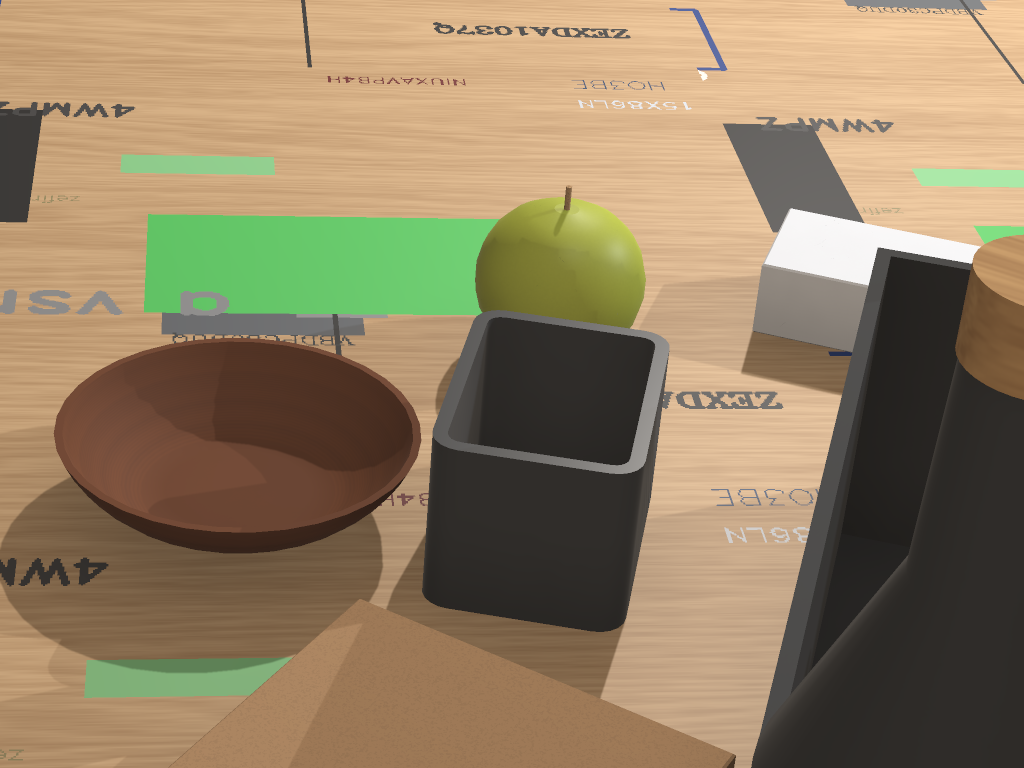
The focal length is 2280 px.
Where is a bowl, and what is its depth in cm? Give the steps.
Position in the image: (237, 443)
Endpoints: (56, 446), (419, 446)
Size in pixels = 419 - 56 = 363 px
Actual size ≈ 13.0 cm
Depth = focal length · actual size / size in pixels = 2280 · 13.0 / 363 = 81.7 cm
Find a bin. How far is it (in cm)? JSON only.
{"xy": [540, 505], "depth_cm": 77.0}
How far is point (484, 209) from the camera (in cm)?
106.8
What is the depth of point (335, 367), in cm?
88.0
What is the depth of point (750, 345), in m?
0.976
